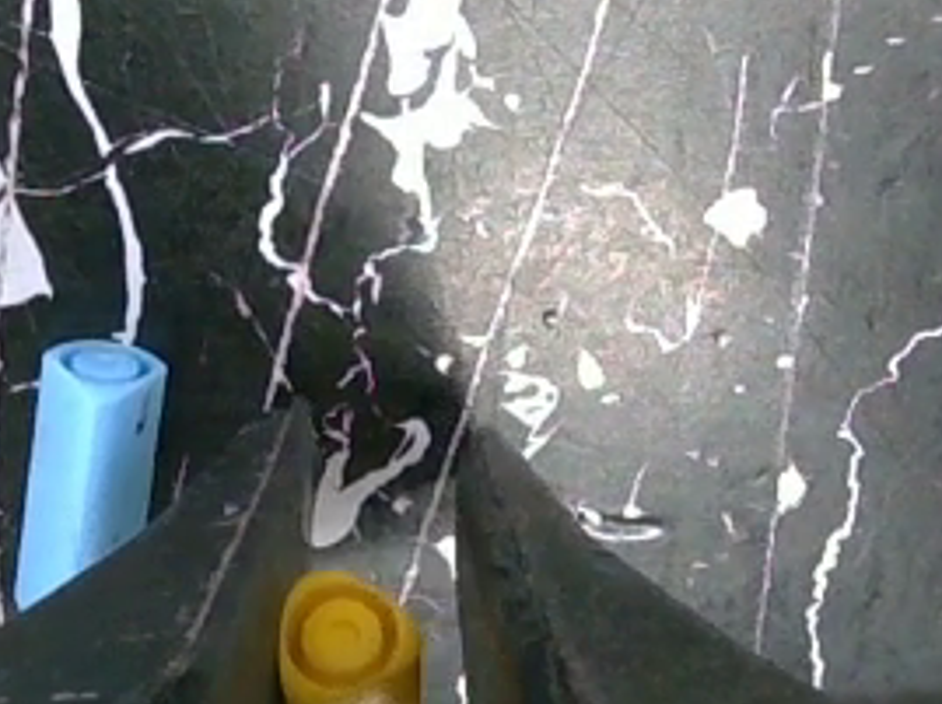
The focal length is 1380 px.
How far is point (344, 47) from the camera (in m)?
0.135
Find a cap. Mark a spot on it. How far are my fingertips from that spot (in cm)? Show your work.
Where the fingertips would meet: at (379, 447), depth ~ 14.9 cm
Cap: at (344, 639), depth ~ 12.4 cm
Ahead = object depth - fingertip depth = 12.4 - 14.9 = -2.5 cm
Right of the fingertips ~ -0.3 cm
Down from the fingertips ~ 1.4 cm
Distance = sqrt(ahead**2 + right**2 + down**2) = sqrt((-2.5)**2 + (-0.3)**2 + 1.4**2) = 2.9 cm
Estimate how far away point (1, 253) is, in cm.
13.7
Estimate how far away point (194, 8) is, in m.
0.131
